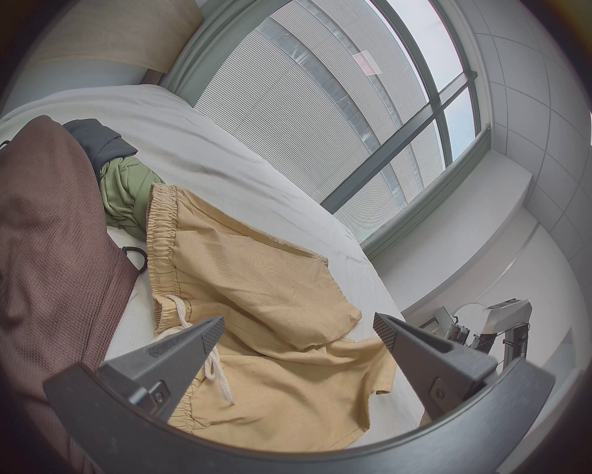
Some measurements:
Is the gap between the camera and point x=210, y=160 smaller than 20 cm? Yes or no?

No.

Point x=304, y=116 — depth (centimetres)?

90.3 cm.

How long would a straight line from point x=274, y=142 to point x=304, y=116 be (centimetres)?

27.1 cm.

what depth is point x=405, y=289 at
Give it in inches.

65.0 in.

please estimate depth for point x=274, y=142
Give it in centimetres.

99.3 cm.

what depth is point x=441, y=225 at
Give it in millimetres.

1529 mm.

